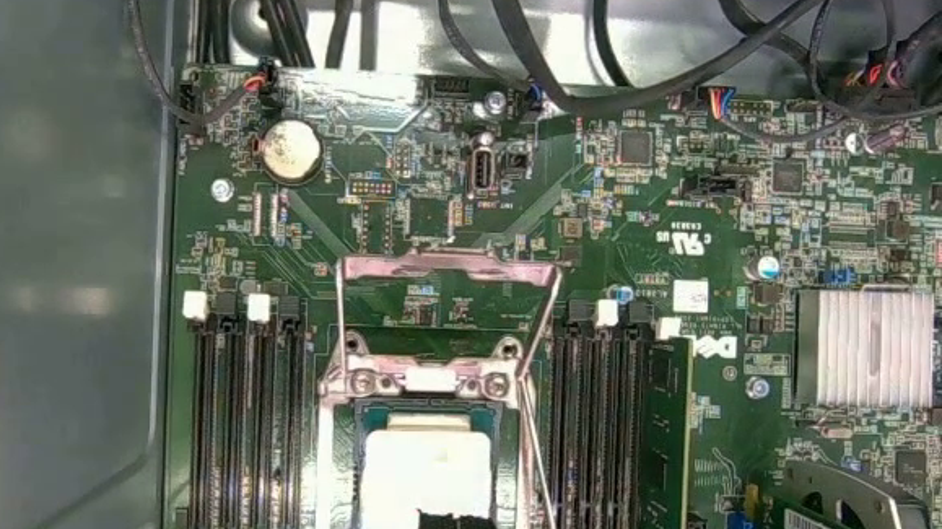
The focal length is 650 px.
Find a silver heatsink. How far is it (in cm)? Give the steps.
Location: (864, 341)
Opposite edges: (864, 405), (866, 289)
Apparent size = sqrt((866 - 864)**2 + (405 - 289)**2) = 116 px
True size ~ 4.2 cm
Depth = focal length * true size / apparent size = 650 * 4.2 / 116 = 23.5 cm
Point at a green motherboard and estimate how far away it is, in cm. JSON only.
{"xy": [690, 231], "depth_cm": 23.6}
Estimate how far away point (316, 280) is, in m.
0.23
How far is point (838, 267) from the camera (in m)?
0.24
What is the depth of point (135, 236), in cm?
19.8
